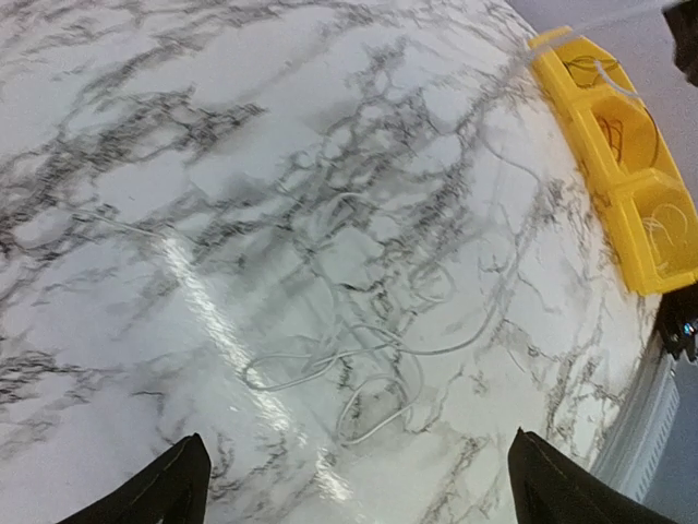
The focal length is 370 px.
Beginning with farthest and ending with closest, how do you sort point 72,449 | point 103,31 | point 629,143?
point 629,143 > point 103,31 > point 72,449

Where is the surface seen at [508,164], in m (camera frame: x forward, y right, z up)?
(0.315, 0.143, 0.098)

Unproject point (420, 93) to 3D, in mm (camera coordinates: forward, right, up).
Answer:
(300, 57, 157)

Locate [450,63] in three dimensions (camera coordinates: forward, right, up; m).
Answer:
(0.341, 0.101, 0.218)

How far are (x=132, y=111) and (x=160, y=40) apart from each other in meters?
0.08

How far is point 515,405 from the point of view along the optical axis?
23.2 centimetres

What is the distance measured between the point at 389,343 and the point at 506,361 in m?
0.09

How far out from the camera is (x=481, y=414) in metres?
0.22

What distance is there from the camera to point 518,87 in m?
0.38

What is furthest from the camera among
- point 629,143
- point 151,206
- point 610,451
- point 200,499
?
point 629,143

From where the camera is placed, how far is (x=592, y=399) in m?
0.27

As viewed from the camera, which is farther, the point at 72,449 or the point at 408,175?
the point at 408,175

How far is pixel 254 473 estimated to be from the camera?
0.16m

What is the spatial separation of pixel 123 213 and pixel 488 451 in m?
0.27

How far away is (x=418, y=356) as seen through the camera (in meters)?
0.22

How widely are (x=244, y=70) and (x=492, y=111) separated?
24.3 cm

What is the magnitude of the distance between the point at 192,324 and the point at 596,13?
0.74 metres

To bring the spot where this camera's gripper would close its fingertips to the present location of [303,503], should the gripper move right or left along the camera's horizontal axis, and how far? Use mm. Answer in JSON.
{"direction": "left", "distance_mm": 28}

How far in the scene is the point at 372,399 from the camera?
198 millimetres

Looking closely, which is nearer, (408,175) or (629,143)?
(408,175)

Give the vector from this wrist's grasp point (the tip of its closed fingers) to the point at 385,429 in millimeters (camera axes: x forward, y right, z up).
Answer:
(102, 16, -37)

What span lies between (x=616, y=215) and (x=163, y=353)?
42.7 centimetres

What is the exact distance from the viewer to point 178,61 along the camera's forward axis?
222mm

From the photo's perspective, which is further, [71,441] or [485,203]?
[485,203]

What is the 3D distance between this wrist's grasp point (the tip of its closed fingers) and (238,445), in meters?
0.10

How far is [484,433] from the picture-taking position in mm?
216

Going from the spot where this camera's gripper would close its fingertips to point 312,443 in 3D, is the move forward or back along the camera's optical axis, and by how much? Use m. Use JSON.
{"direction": "forward", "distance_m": 0.085}
